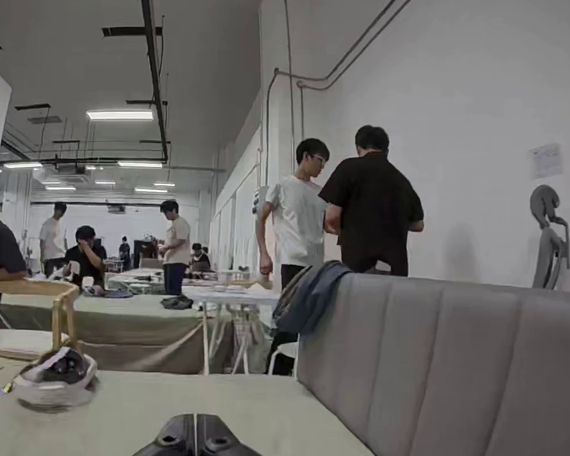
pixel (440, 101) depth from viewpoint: 2.21 m
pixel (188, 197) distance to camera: 7.34 m
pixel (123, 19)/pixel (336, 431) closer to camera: pixel (336, 431)
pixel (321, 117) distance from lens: 4.18 m
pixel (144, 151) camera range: 7.24 m
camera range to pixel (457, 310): 0.48 m
